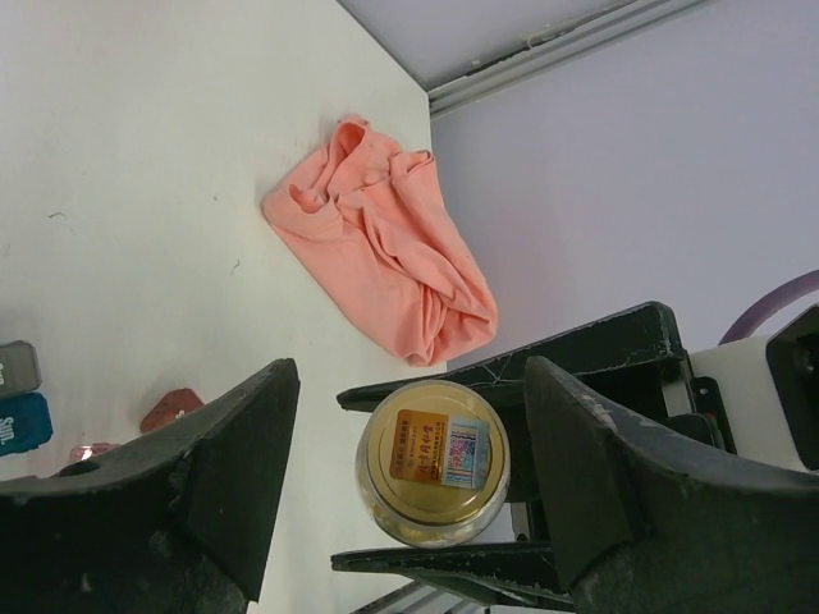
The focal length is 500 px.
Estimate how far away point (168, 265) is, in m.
0.37
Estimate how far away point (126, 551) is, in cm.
6.2
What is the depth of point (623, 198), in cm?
68.1
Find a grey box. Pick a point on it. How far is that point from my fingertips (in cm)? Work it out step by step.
Where the fingertips would meet: at (409, 370), depth ≈ 14.9 cm
Grey box: at (21, 377), depth ≈ 25.9 cm
Forward = object depth − fingertip depth = 25.9 − 14.9 = 11.0 cm
Right of the fingertips ≈ -20.6 cm
Down from the fingertips ≈ 1.9 cm
Distance = √(forward² + right² + down²) = √(11.0² + (-20.6)² + 1.9²) = 23.4 cm
